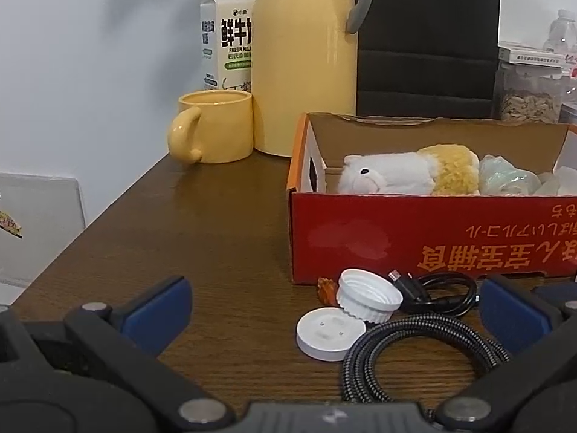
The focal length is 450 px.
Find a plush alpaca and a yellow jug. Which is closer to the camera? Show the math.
Plush alpaca: pixel (441, 169), depth: about 35.5 cm
Yellow jug: pixel (307, 19), depth: about 51.2 cm
Compare the depths: 35.5 < 51.2
Answer: plush alpaca
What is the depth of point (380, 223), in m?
0.286
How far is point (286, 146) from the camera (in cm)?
56.1
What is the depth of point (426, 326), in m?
0.249
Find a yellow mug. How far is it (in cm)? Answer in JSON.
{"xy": [209, 130], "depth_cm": 52.6}
